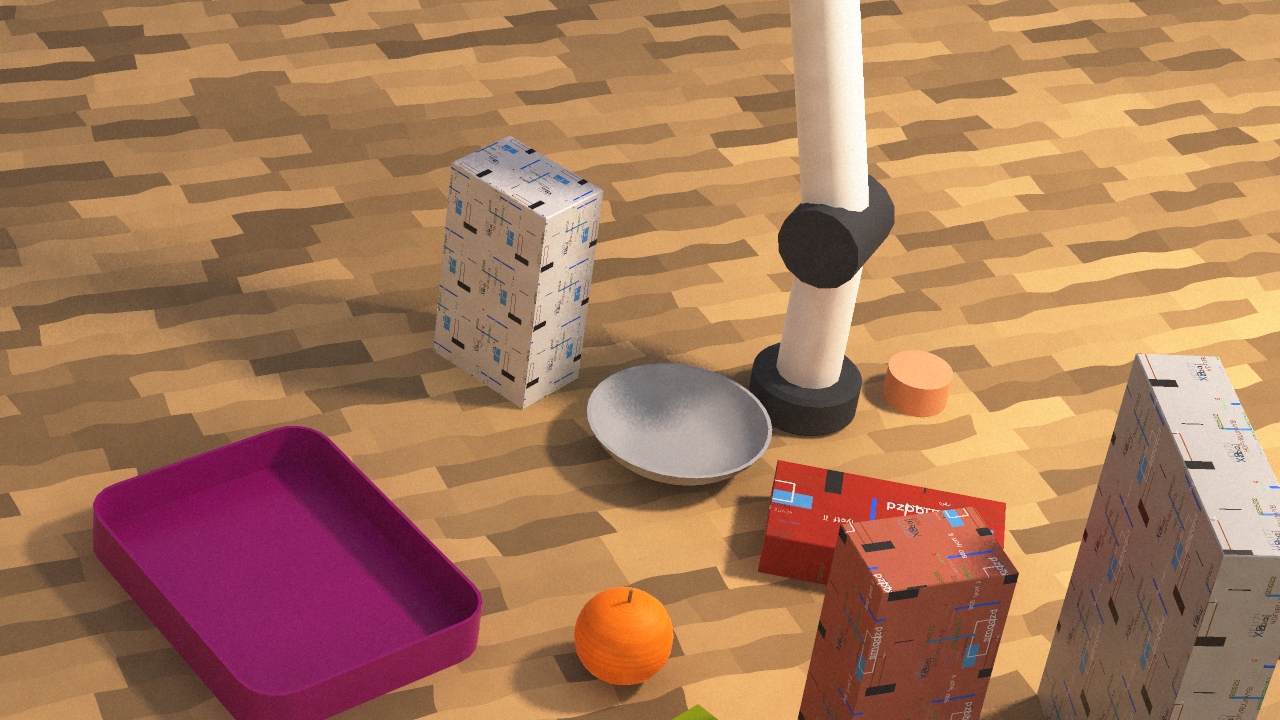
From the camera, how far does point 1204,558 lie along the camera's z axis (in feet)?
4.987

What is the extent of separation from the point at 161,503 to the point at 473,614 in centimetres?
25.7

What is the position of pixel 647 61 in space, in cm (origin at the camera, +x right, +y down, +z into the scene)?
(0.7, -28.0, 246.3)

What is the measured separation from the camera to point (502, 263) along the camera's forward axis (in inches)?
76.95

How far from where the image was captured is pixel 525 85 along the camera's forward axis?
7.871ft

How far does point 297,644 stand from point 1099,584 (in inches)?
20.92

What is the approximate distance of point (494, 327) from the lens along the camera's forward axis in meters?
1.989

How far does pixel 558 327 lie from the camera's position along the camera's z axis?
1987 millimetres

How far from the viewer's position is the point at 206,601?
178.3cm

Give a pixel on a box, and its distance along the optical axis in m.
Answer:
(516, 270), 1.947 m

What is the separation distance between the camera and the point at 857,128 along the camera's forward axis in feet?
6.224

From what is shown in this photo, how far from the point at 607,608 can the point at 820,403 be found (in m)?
0.332

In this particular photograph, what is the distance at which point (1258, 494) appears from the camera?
1542 millimetres

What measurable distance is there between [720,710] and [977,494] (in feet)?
1.086

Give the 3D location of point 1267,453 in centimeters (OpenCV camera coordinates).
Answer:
(49.6, 7.4, 208.0)

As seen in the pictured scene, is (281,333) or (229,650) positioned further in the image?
(281,333)

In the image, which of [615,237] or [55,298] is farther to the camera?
[615,237]

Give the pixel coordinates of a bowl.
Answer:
(679,423)

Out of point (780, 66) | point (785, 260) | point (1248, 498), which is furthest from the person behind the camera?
point (780, 66)
